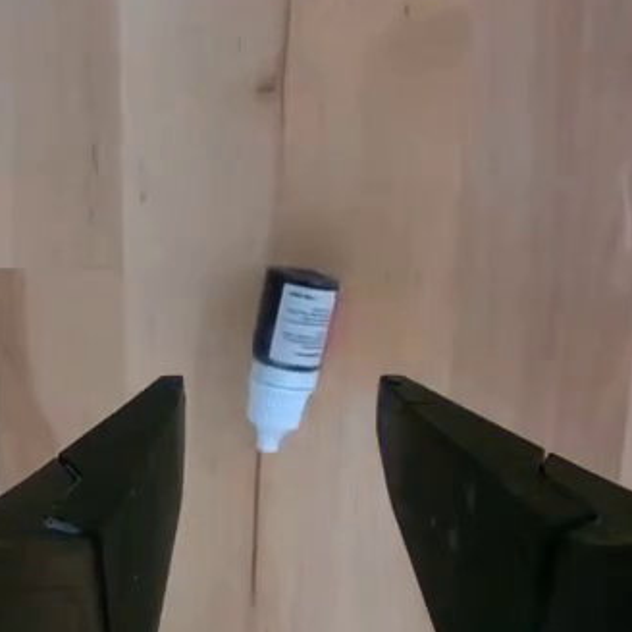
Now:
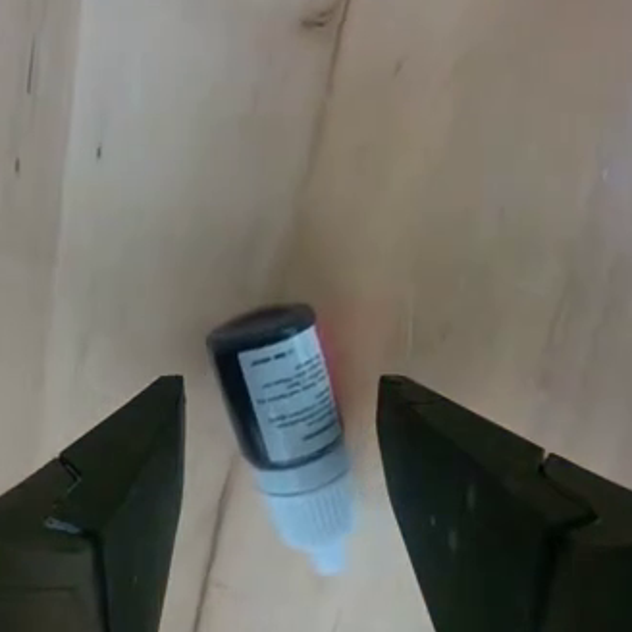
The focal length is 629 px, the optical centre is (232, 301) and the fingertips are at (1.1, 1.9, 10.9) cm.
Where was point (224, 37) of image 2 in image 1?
[211, 108]
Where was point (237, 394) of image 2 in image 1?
[270, 308]
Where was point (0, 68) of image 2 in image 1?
[75, 153]
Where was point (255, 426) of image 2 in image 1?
[270, 332]
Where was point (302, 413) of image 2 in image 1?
[303, 338]
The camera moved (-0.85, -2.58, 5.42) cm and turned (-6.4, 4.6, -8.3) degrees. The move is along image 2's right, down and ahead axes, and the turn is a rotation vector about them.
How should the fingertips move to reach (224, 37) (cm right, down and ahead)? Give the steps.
Match in image 1: (211, 108)
Lens distortion: small
Without the rotation = (211, 108) rotated by (6.4, -4.6, 8.3) degrees = (193, 22)
Shift in x = 193 − 224 = -31 px
Pixels from centre = 193 − 232 = -39 px
Depth = (focal length × move right − pixels from centre × move ahead) ÷ shift = (629 × (-0.85) − (-39) × 5.42) ÷ (-31) = (-534.65 − (-211.38)) ÷ (-31) = -323.27 ÷ (-31) = 10.4 cm
Right of the camera = (x − centre x) × depth ÷ focal length = (224 − 232) × 10.4 ÷ 629 = -0.1 cm
Down from the camera = (y − centre y) × depth ÷ focal length = (37 − 301) × 10.4 ÷ 629 = -4.4 cm
From the fingertips = (right, down, depth) − fingertips = (-0.1, -4.4, 10.4) − (1.1, 1.9, 10.9) = (-1.2, -6.3, -0.5) cm
Between the fingers? no
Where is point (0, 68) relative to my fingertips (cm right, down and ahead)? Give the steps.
Match in image 1: (75, 153)
Lens distortion: small
Without the rotation = (75, 153) rotated by (6.4, -4.6, 8.3) degrees = (43, 46)
Shift in x = 43 − 0 = 43 px
Pixels from centre = 43 − 232 = -189 px
Depth = (focal length × move right − pixels from centre × move ahead) ÷ shift = (629 × (-0.85) − (-189) × 5.42) ÷ 43 = (-534.65 − (-1024.38)) ÷ 43 = 489.73 ÷ 43 = 11.4 cm
Right of the camera = (x − centre x) × depth ÷ focal length = (0 − 232) × 11.4 ÷ 629 = -4.2 cm
Down from the camera = (y − centre y) × depth ÷ focal length = (68 − 301) × 11.4 ÷ 629 = -4.2 cm
From the fingertips = (right, down, depth) − fingertips = (-4.2, -4.2, 11.4) − (1.1, 1.9, 10.9) = (-5.3, -6.1, 0.5) cm
Between the fingers? no
